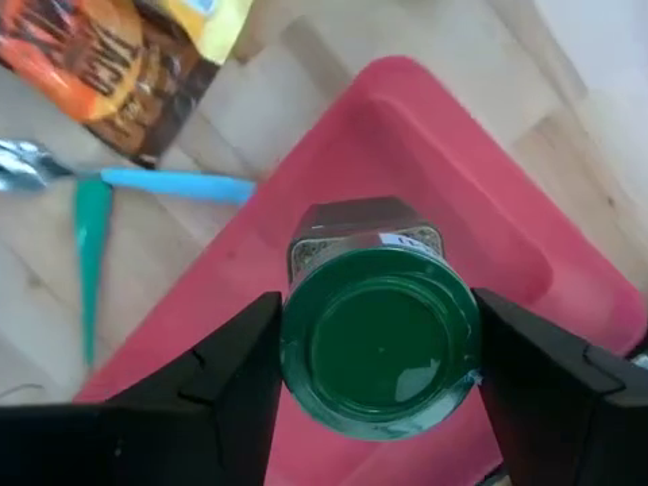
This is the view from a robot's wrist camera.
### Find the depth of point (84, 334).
27.9 cm

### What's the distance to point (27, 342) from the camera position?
28.1 cm

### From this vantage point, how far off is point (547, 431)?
7.5 cm

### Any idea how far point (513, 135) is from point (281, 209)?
14.1 cm

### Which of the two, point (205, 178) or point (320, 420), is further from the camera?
Point (205, 178)

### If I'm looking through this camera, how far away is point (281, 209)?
25.9 cm

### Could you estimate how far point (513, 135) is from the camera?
24.8 cm

